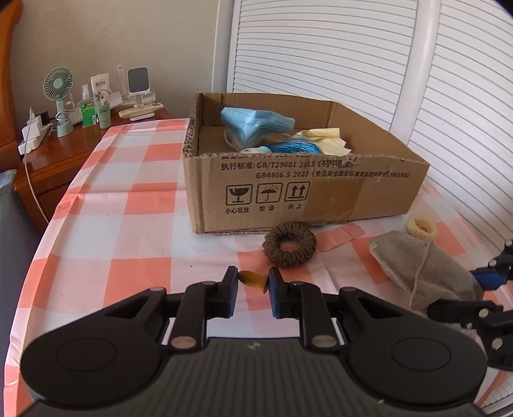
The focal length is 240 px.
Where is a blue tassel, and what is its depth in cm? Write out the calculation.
Position in the image: (292, 145)
Edge pixels: (265, 145), (317, 146)
Size in the image = sqrt((317 - 265)**2 + (146 - 145)**2) = 52 px
Physical size ~ 6.9 cm
Depth = focal length * physical size / size in the image = 240 * 6.9 / 52 = 31.8 cm
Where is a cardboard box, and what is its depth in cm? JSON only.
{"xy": [234, 191], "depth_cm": 17.9}
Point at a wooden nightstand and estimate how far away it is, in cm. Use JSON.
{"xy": [54, 164], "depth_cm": 38.6}
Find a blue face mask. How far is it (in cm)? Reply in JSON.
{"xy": [248, 126], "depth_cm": 26.2}
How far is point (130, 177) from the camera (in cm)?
26.4
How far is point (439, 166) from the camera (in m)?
0.364
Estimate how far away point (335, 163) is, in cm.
18.1
